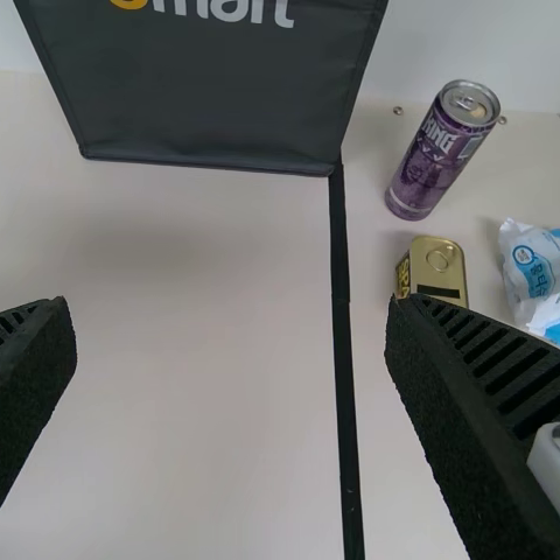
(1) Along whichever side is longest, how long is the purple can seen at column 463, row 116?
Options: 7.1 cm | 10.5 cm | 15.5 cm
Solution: 15.5 cm
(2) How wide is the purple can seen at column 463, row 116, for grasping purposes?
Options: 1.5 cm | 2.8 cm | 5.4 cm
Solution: 5.4 cm
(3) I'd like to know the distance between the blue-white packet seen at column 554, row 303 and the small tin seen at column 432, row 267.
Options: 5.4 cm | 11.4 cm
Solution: 11.4 cm
